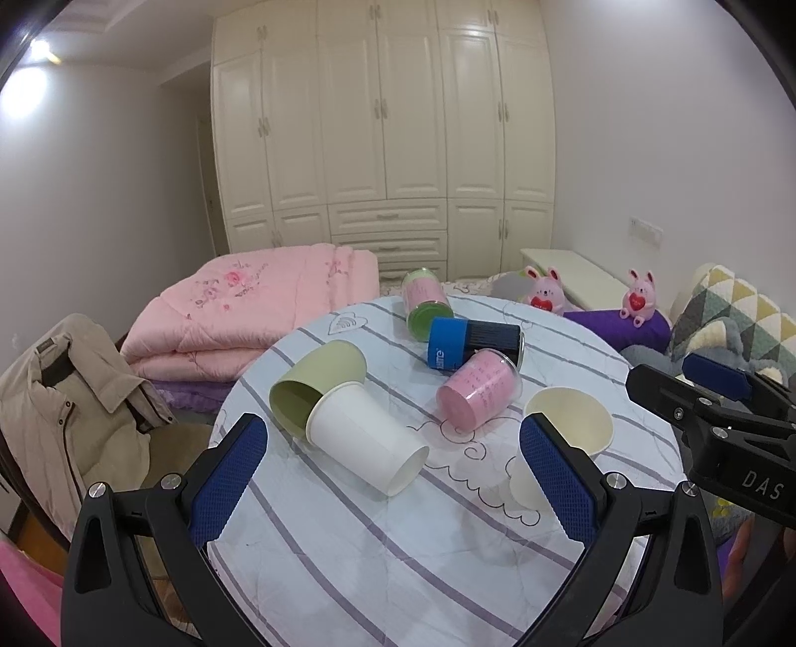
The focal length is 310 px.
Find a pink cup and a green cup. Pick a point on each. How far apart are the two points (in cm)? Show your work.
Pink cup: pixel (487, 382), depth: about 27.6 cm
Green cup: pixel (333, 365), depth: about 29.1 cm
Gap across the image: about 14.8 cm
Depth gap = 29.1 - 27.6 = 1.5 cm
Total distance = sqrt(gap across the image^2 + depth gap^2) = sqrt(14.8^2 + 1.5^2) = 14.9 cm
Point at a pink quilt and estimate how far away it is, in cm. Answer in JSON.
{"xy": [214, 322], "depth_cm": 83.0}
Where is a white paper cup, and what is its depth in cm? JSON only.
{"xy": [349, 425], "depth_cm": 22.9}
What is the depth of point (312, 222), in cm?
195.4
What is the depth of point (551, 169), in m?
1.704
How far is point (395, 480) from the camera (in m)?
0.208
